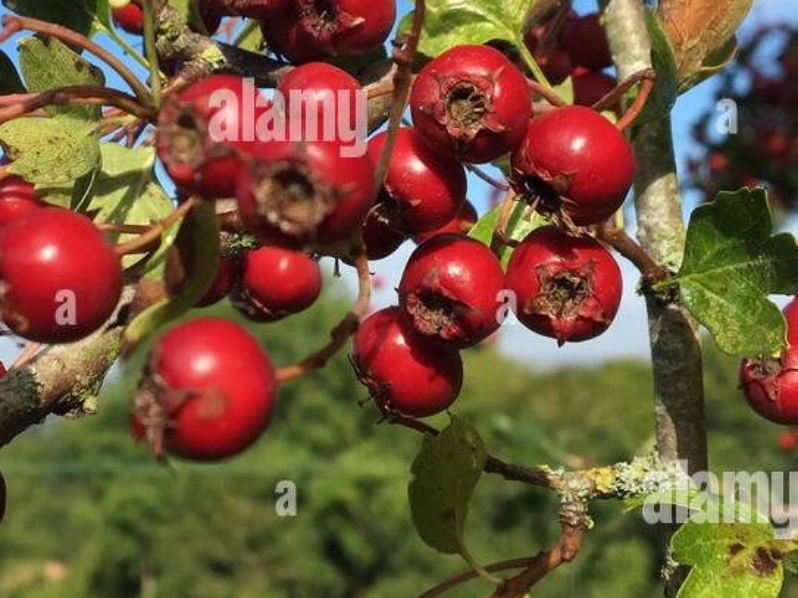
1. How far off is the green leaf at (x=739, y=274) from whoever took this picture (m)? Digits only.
0.15
